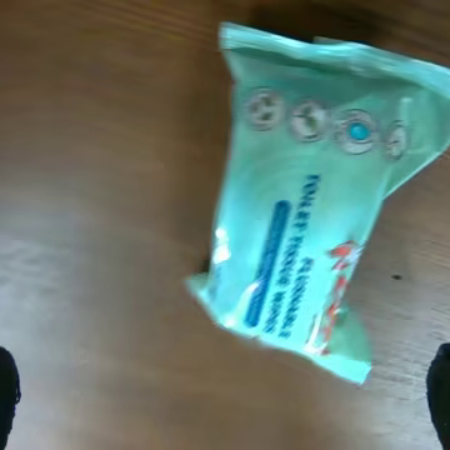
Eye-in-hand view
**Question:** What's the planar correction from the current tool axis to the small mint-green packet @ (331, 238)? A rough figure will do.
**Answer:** right: 3 cm / up: 1 cm

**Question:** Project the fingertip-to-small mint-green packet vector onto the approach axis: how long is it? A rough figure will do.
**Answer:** around 5 cm

